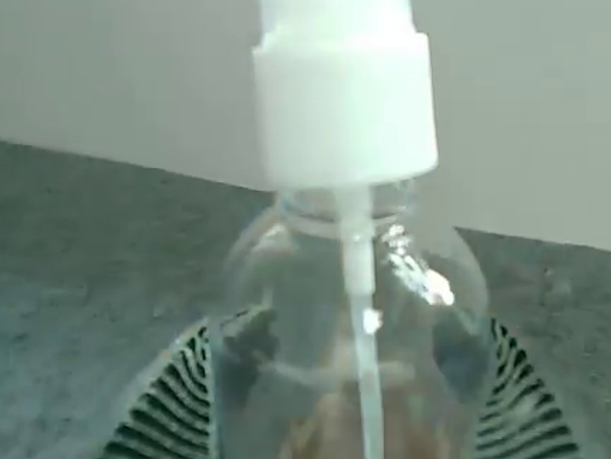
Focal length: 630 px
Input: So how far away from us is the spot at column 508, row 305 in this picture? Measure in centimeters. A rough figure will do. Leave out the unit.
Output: 32
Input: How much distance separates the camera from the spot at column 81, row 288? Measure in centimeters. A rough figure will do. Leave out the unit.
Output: 38
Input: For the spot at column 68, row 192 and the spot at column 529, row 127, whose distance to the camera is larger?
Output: spot at column 68, row 192
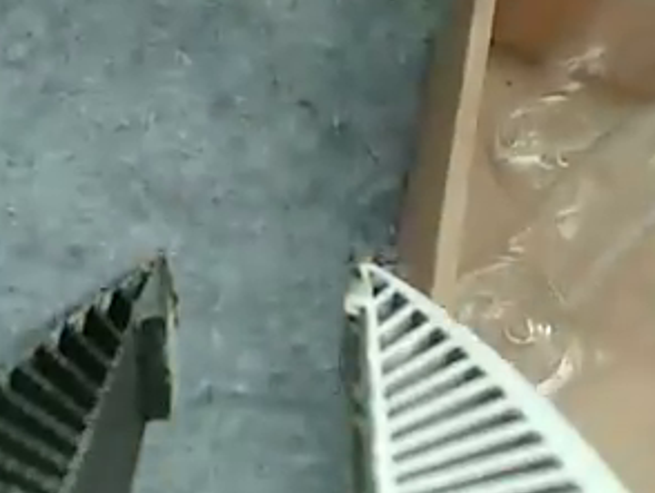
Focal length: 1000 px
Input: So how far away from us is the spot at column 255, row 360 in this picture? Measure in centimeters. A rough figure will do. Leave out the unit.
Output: 24
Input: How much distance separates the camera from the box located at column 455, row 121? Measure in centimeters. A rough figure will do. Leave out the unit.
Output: 24
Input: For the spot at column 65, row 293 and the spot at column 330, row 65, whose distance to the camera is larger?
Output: spot at column 330, row 65
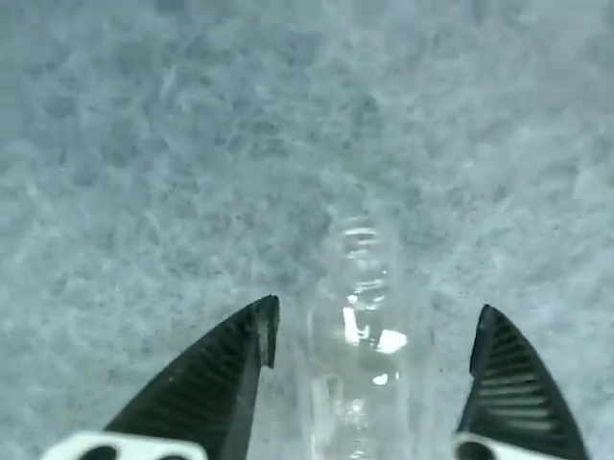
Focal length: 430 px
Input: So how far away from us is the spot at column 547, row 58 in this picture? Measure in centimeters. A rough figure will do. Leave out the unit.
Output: 11
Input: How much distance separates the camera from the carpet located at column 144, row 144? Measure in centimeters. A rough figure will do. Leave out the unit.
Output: 12
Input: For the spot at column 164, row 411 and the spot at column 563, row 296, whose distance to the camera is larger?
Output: spot at column 563, row 296
